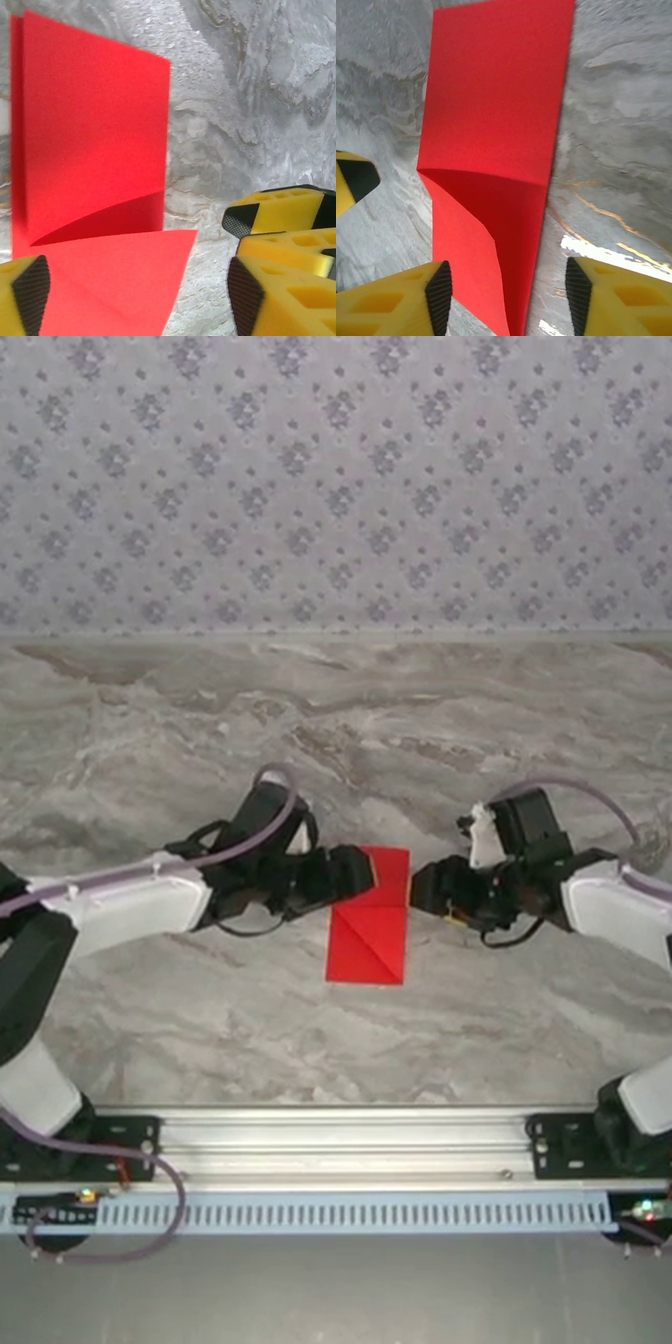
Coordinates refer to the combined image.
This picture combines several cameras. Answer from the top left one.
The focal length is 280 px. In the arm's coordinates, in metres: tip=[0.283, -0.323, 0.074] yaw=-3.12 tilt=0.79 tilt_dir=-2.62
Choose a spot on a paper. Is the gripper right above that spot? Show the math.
Paper: pixel (92, 126)
Going straight down, the gripper lands at: (59, 229)
Offset right in the image ~ 0.019 m
Offset up in the image ~ 0.052 m
Image right, in the arm's axes = (cos(yaw), sin(yaw)) = (cos(-3.12), sin(-3.12)) = (-1.000, -0.022)
Image up, in the arm's axes = (-sin(yaw), cos(yaw)) = (0.022, -1.000)
Move = offset right * image right + offset up * image up = 0.019 * (-1.000, -0.022) + 0.052 * (0.022, -1.000) = (-0.018, -0.052) m
Target = tip + move = (0.283, -0.323) + (-0.018, -0.052) = (0.265, -0.375) m
Distance to move = sqrt((-0.018)**2 + (-0.052)**2) = 0.055 m
Lined up (within 0.02 m)? 0.055 >= 0.02, so no
